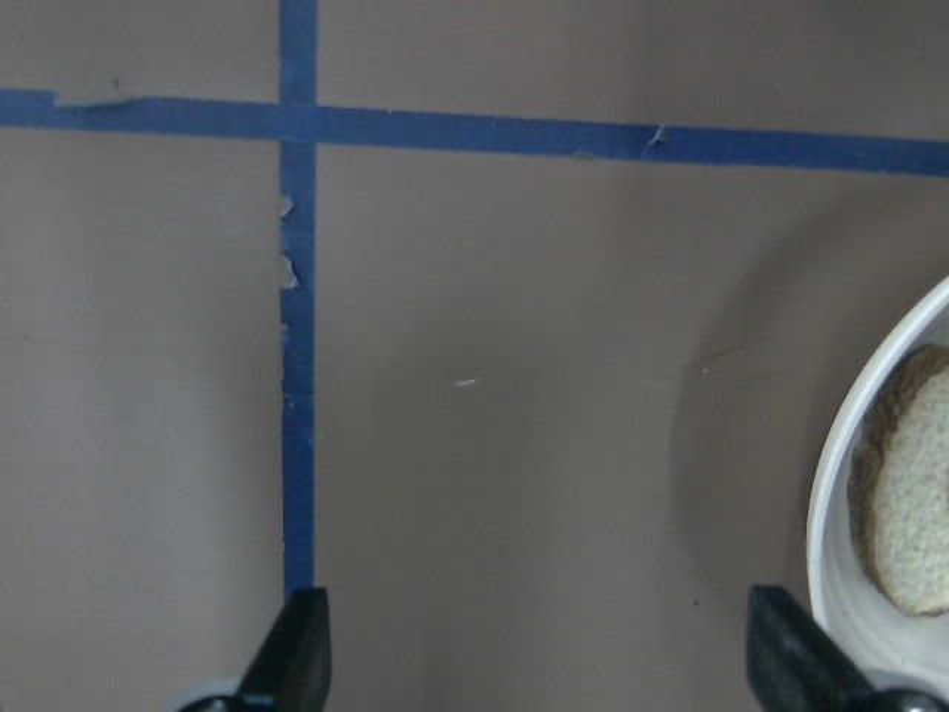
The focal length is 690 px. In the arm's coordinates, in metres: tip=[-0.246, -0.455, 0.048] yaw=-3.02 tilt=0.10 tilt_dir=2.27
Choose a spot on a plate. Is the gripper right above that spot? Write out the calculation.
Plate: pixel (900, 648)
Where the gripper would land: (510, 511)
Gap right in the picture: about 0.115 m
Gap up in the picture: about -0.040 m
Picture right, in the arm's axes = (cos(yaw), sin(yaw)) = (cos(-3.02), sin(-3.02)) = (-0.993, -0.121)
Picture up, in the arm's axes = (-sin(yaw), cos(yaw)) = (0.121, -0.993)
Move = gap right * picture right + gap up * picture up = 0.115 * (-0.993, -0.121) + (-0.040) * (0.121, -0.993) = (-0.119, 0.026) m
Target = tip + move = (-0.246, -0.455) + (-0.119, 0.026) = (-0.365, -0.429) m
Distance to move = sqrt((-0.119)^2 + 0.026^2) = 0.122 m
Lined up (within 0.02 m)? 0.122 >= 0.02, so no
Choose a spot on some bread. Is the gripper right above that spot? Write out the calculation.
Bread: pixel (897, 488)
Where the gripper would land: (510, 511)
Gap right in the picture: about 0.104 m
Gap up in the picture: about 0.013 m
Picture right, in the arm's axes = (cos(yaw), sin(yaw)) = (cos(-3.02), sin(-3.02)) = (-0.993, -0.121)
Picture up, in the arm's axes = (-sin(yaw), cos(yaw)) = (0.121, -0.993)
Move = gap right * picture right + gap up * picture up = 0.104 * (-0.993, -0.121) + 0.013 * (0.121, -0.993) = (-0.102, -0.025) m
Target = tip + move = (-0.246, -0.455) + (-0.102, -0.025) = (-0.348, -0.480) m
Distance to move = sqrt((-0.102)^2 + (-0.025)^2) = 0.105 m
Lined up (within 0.02 m)? 0.105 >= 0.02, so no
